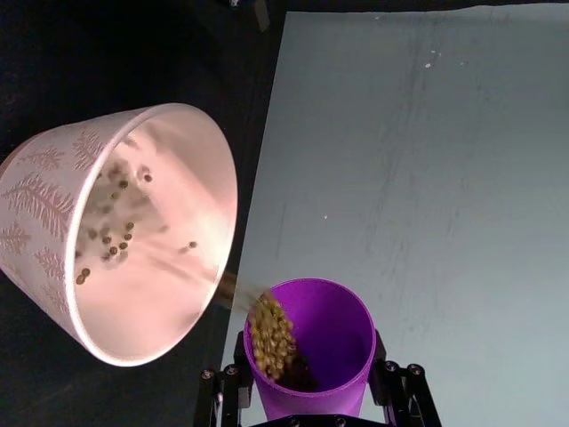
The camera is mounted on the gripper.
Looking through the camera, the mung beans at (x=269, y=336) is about 6.0 in away.
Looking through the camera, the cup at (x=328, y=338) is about 6.5 in away.
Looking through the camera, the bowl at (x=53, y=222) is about 4.9 in away.
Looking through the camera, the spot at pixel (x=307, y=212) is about 28.6 in away.
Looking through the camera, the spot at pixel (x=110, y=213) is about 8.6 in away.
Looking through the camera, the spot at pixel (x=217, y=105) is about 13.1 in away.
